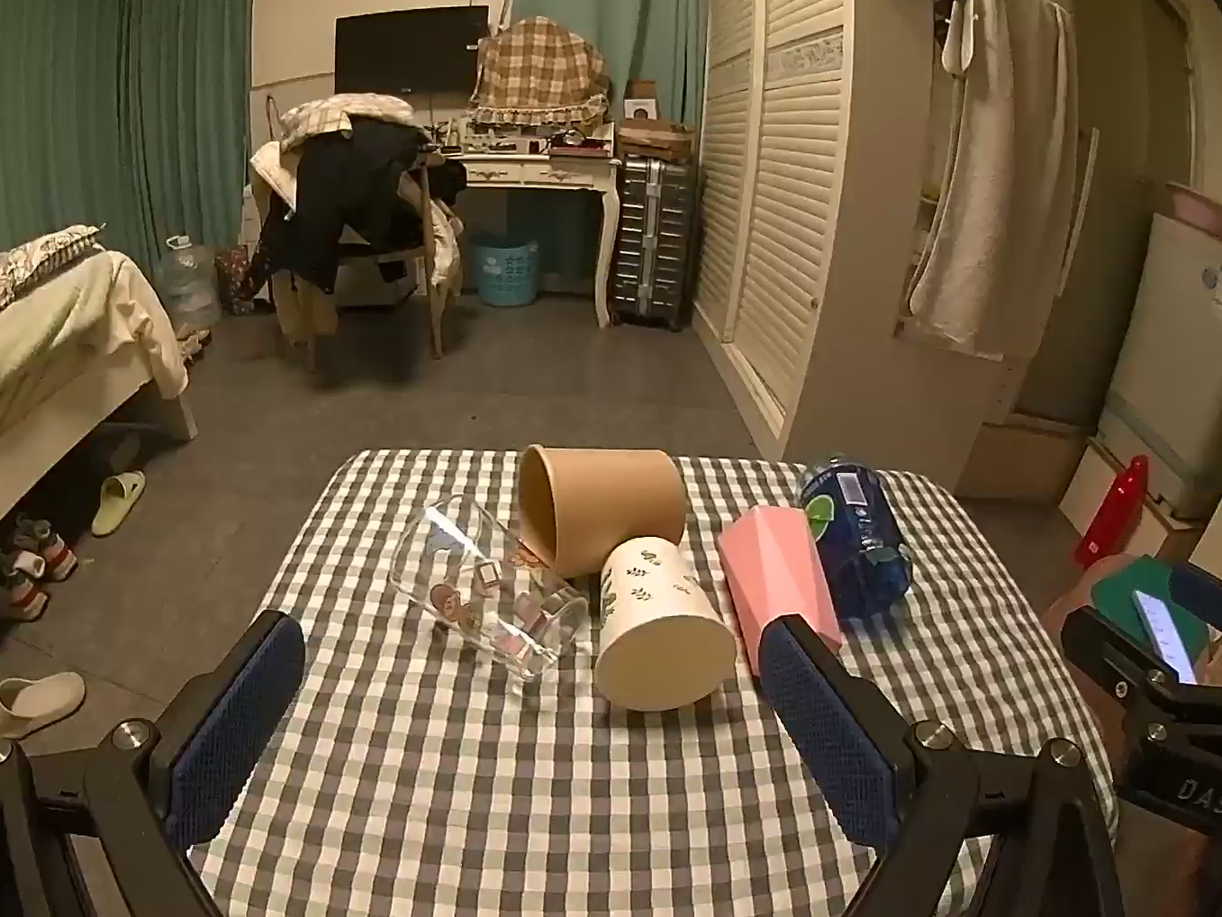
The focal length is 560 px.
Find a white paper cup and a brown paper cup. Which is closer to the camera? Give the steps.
White paper cup: at (668, 650), depth ≈ 25.3 cm
Brown paper cup: at (583, 499), depth ≈ 32.0 cm
Compare the depths: 25.3 < 32.0
Answer: white paper cup
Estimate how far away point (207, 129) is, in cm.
231.1
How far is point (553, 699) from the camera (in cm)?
28.1
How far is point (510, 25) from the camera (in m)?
1.940
